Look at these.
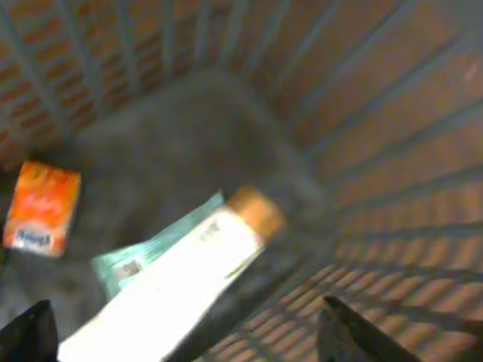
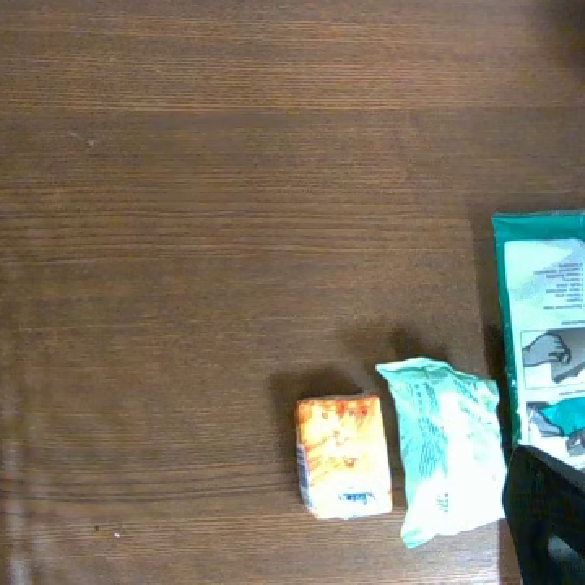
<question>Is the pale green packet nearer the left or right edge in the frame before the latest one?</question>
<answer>Left</answer>
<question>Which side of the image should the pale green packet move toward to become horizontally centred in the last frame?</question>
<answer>Left</answer>
